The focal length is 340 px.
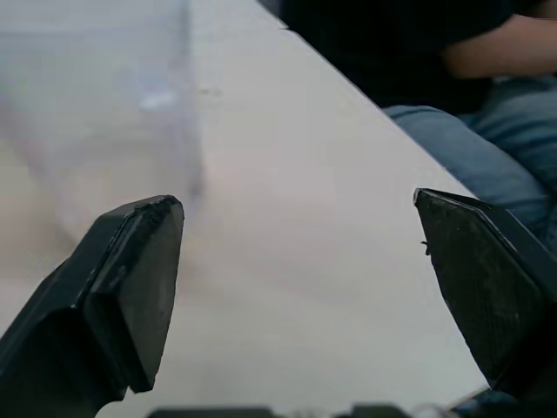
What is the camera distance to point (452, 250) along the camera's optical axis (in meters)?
0.079

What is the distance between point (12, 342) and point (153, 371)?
0.028m

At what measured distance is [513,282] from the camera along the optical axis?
60mm

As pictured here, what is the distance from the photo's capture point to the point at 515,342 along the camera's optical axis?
0.198 feet

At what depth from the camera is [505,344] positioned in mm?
63

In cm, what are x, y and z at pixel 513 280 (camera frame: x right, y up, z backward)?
(4.2, -1.3, -6.0)

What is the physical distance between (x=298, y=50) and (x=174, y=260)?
1.140 ft

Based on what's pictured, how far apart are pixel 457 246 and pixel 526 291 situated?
2.1cm

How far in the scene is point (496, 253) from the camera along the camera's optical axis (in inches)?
2.54

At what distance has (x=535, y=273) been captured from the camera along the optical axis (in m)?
0.057

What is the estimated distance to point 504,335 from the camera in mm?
63

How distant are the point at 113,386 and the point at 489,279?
0.075m

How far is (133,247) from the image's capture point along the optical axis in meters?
0.065

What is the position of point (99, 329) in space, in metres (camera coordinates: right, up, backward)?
(-0.031, -0.021, -0.058)

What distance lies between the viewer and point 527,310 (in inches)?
2.26

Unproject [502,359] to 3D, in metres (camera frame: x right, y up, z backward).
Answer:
(0.043, -0.029, -0.064)
